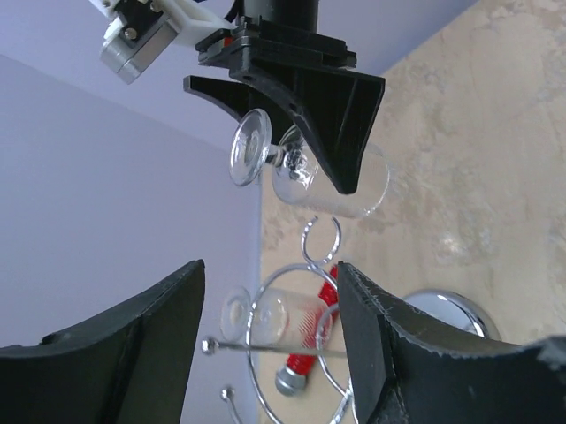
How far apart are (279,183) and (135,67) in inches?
4.81

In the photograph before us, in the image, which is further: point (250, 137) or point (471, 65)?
point (471, 65)

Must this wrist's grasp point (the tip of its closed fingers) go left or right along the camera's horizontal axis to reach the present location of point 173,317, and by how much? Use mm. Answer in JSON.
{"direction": "left", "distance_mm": 27}

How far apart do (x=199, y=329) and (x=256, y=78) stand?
1.980 feet

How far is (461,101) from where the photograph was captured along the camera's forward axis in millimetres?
498

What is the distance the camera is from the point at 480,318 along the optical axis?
1.258ft

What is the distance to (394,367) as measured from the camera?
0.07 meters

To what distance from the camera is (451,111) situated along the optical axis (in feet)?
1.66

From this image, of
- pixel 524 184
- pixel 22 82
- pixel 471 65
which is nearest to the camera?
pixel 524 184

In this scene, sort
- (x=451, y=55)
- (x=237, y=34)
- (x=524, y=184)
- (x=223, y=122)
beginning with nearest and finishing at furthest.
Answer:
(x=237, y=34)
(x=524, y=184)
(x=451, y=55)
(x=223, y=122)

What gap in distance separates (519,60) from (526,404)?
0.54 m

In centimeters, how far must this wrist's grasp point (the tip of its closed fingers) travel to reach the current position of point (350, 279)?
4.1

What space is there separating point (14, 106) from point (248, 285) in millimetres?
567

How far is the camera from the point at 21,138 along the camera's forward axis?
60.3 centimetres

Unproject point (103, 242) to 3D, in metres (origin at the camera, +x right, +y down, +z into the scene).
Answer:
(-0.341, 0.051, 0.631)

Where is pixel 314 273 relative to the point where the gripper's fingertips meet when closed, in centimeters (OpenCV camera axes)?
(5.5, 8.3, 48.6)

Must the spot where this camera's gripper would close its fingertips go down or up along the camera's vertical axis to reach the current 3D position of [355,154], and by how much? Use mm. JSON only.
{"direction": "up", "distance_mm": 67}

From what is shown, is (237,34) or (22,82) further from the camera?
(22,82)

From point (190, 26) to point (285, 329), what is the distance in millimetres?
298

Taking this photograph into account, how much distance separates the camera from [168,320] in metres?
0.10

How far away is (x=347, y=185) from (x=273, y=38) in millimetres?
106

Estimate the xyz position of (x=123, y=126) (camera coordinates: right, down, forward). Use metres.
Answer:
(-0.358, -0.191, 0.742)

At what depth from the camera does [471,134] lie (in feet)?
1.54

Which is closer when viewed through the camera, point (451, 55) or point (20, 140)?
point (451, 55)

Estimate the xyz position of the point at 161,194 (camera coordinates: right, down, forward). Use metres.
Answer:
(-0.273, -0.043, 0.739)

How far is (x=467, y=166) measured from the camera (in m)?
0.46

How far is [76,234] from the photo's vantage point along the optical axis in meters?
0.61
